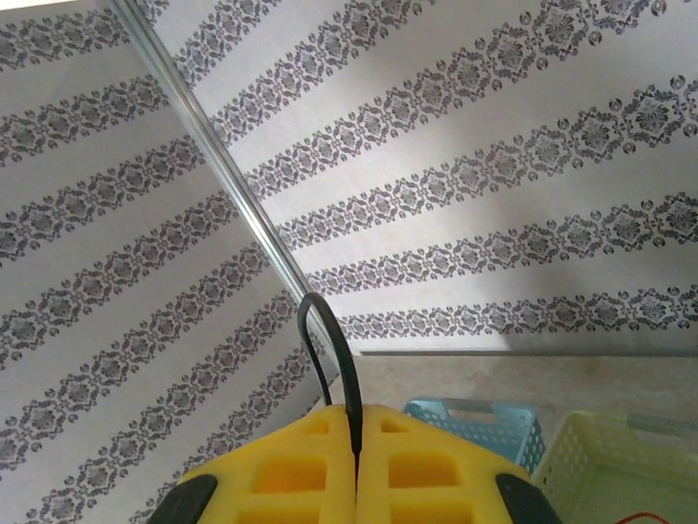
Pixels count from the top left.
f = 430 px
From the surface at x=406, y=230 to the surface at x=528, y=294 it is 9 inches.
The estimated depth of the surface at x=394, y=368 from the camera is 37 inches.
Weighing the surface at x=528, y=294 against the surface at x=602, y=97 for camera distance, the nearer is the surface at x=602, y=97.
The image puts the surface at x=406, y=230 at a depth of 31 inches.
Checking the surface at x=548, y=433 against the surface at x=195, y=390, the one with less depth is the surface at x=548, y=433.
